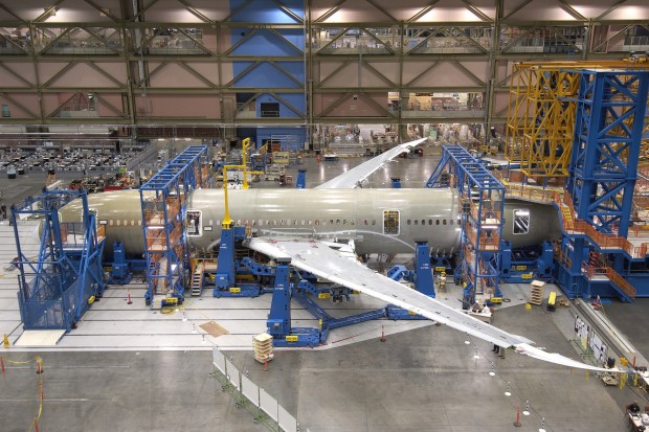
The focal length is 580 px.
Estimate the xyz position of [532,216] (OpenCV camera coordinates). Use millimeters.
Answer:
(12075, 0, 33688)

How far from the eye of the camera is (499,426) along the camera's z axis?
21.0 meters

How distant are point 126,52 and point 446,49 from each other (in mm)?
36444

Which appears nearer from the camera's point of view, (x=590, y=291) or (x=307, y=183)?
(x=590, y=291)

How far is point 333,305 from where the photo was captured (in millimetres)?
30656

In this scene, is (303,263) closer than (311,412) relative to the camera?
No

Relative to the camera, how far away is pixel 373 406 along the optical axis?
22109 mm

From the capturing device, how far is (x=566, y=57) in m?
66.0

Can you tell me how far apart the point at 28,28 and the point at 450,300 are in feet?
194

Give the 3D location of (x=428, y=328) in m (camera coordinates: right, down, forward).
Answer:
(5.03, 5.46, 28.02)

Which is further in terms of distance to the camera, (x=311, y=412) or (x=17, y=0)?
(x=17, y=0)

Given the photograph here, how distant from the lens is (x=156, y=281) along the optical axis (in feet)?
105

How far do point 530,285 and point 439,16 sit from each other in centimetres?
4125

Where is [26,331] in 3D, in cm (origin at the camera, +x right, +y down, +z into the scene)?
(-1417, 548, 2758)

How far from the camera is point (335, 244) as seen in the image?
103 feet

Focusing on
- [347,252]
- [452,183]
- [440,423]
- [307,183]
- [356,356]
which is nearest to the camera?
[440,423]

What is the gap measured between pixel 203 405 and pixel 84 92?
183ft

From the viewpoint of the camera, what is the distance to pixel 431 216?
32.9m

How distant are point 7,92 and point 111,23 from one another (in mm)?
15119

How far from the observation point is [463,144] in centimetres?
7044

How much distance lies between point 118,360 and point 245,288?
824 cm

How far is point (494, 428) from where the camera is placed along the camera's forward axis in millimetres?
20891

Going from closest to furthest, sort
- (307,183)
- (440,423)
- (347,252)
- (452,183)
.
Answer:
(440,423)
(347,252)
(452,183)
(307,183)
